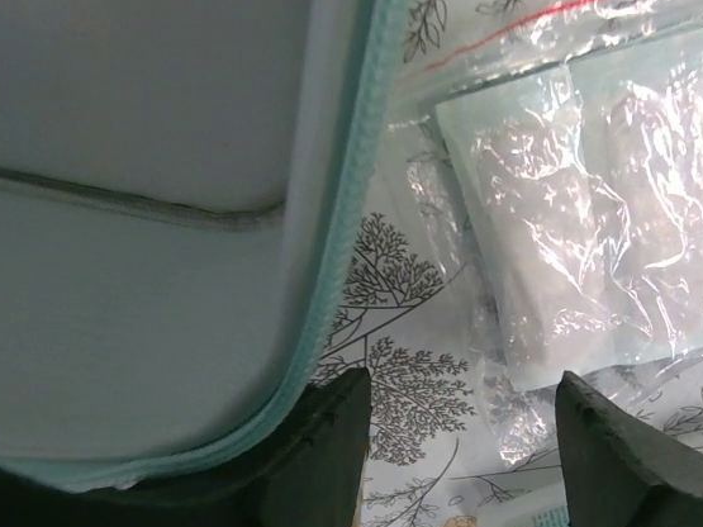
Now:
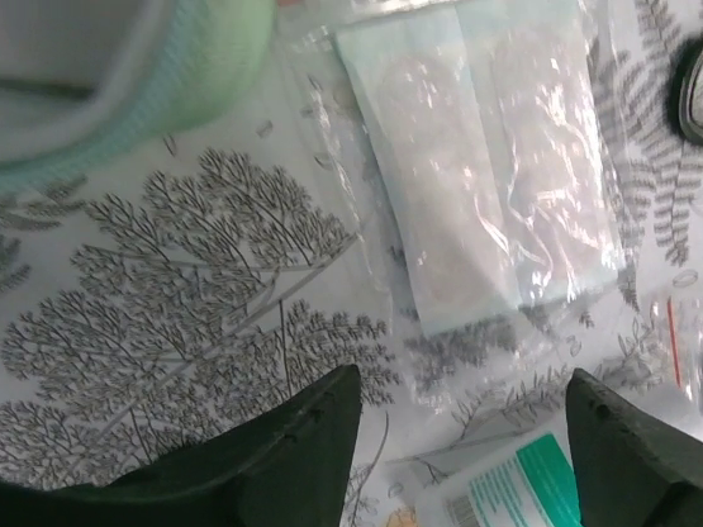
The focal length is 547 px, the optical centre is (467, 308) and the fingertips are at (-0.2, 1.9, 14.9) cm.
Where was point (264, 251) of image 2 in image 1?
[353, 290]
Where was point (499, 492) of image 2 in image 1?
out of view
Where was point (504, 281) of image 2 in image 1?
[601, 340]
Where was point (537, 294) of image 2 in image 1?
[634, 355]
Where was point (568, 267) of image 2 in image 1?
[670, 333]
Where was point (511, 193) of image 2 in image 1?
[616, 260]
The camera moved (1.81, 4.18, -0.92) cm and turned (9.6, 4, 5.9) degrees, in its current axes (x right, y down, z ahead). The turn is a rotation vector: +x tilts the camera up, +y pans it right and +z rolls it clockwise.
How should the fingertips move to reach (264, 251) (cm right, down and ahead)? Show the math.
Match in image 1: (353, 290)
Lens distortion: small
With the camera's turn undone = (353, 290) rotated by (-9.6, -4, -5.9) degrees = (315, 397)
Shift in y = 397 - 251 = 146 px
Pixels from centre = 397 - 308 = 89 px
Depth = (focal length * move down - pixels from centre * move ahead) / shift = (547 * 4.18 - 89 * (-0.92)) / 146 = (2286.46 - (-81.88)) / 146 = 2368.34 / 146 = 16.2 cm
Right of the camera = (x - centre x) * depth / focal length = (264 - 467) * 16.2 / 547 = -6.0 cm
Down from the camera = (y - centre y) * depth / focal length = (251 - 308) * 16.2 / 547 = -1.7 cm
From the fingertips = (right, down, depth) - fingertips = (-6.0, -1.7, 16.2) - (-0.2, 1.9, 14.9) = (-5.8, -3.6, 1.3) cm
Is that point where the fingertips would close? no
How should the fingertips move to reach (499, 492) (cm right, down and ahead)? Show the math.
Match in image 1: out of view, so can't triangulate
Estimated depth: about 17.6 cm
Right of the camera = (x - centre x) * depth / focal length = (499 - 467) * 17.6 / 547 = 1.0 cm
Down from the camera = (y - centre y) * depth / focal length = (492 - 308) * 17.6 / 547 = 5.9 cm
From the fingertips = (right, down, depth) - fingertips = (1.0, 5.9, 17.6) - (-0.2, 1.9, 14.9) = (1.2, 4.0, 2.7) cm
Is that point where the fingertips would close? no
